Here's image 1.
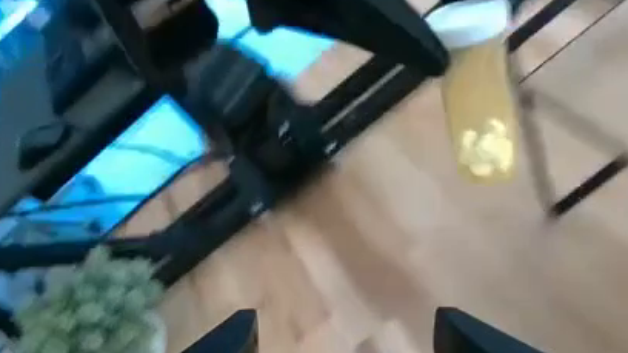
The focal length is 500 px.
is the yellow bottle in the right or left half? right
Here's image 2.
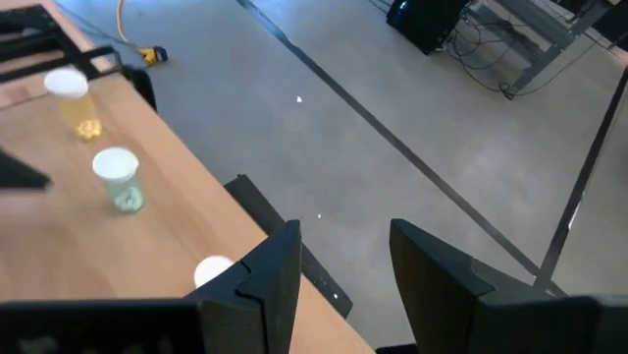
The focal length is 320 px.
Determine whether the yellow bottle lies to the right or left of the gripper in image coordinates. left
